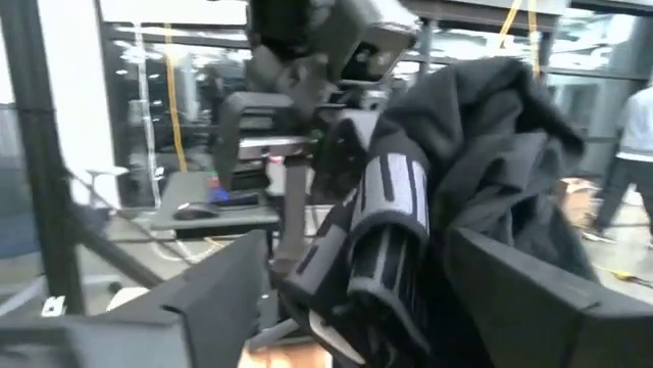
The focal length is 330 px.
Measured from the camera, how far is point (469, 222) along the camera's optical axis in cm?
11.2

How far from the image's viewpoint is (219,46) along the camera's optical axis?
10.321 feet

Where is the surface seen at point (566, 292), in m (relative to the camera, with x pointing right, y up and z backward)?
(0.046, -0.021, -0.065)

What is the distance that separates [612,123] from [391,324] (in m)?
4.640

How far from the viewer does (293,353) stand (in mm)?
584

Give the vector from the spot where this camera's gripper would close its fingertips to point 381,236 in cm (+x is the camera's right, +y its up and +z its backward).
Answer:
(0.5, 0.1, -0.4)

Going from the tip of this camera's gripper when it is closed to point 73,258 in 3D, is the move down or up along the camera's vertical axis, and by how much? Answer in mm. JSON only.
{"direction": "down", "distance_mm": 94}

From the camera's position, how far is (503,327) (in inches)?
3.16

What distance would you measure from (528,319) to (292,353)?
58.8 centimetres

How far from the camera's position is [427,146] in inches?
5.21

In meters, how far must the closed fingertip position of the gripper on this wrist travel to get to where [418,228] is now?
0.018

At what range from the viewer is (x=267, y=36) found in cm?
23.8

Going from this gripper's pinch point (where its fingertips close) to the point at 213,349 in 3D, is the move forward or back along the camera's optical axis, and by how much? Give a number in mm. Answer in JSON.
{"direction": "back", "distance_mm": 40}

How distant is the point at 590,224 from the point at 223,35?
4229mm

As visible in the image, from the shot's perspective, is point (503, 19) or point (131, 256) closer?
point (131, 256)

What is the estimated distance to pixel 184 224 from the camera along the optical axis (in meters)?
0.975

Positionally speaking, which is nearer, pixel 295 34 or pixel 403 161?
pixel 403 161

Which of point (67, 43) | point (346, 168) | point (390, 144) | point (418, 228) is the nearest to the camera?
point (418, 228)

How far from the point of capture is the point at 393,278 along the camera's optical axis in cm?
10.4

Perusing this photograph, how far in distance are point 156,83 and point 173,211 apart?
8.518ft

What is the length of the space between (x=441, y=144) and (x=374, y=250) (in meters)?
0.051

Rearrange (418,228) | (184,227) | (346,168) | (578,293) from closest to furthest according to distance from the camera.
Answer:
(578,293) → (418,228) → (346,168) → (184,227)

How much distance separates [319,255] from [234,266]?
6.1cm

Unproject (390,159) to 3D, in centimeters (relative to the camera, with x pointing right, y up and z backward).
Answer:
(2.2, 1.0, -12.9)

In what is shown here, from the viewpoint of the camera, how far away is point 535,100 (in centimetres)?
13.9

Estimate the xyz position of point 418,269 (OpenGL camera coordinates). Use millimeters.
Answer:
(30, -29, -117)

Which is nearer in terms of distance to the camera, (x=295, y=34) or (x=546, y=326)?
(x=546, y=326)
